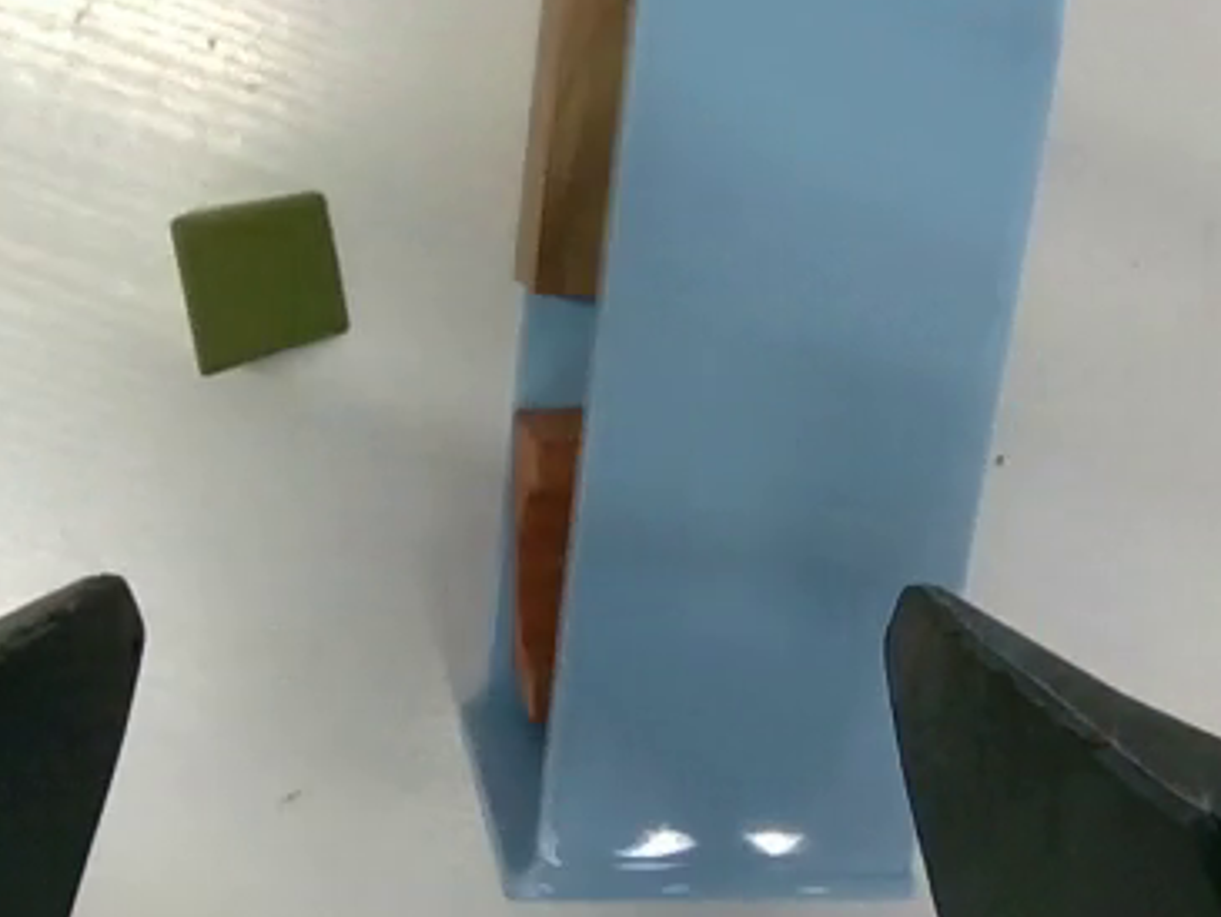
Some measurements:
Question: If the picture were rotated 270 degrees clockwise, would the olive-green block at (x=262, y=282) appear above or below the brown block at (x=573, y=132)?
Answer: below

Question: Would a gripper moving from the brown block at (x=573, y=132) to the olive-green block at (x=262, y=282) need to go leftward in the frame?
Answer: yes

Question: Scanning upward from the bottom edge of the image, which of the olive-green block at (x=262, y=282) or the brown block at (x=573, y=132) do you hit first?
Answer: the olive-green block

Question: If both sat the same distance from one lamp, which of the light blue tray at (x=797, y=389) or the olive-green block at (x=262, y=282) would cast the larger shadow?
Answer: the light blue tray

Question: After turning the picture upside down, would the olive-green block at (x=262, y=282) end up nearer the bottom edge than the brown block at (x=573, y=132)?
Answer: no

Question: If you resized a life-size image of the light blue tray at (x=797, y=389) to match the actual dimensions of the olive-green block at (x=262, y=282), would you be shrinking it?
Answer: yes

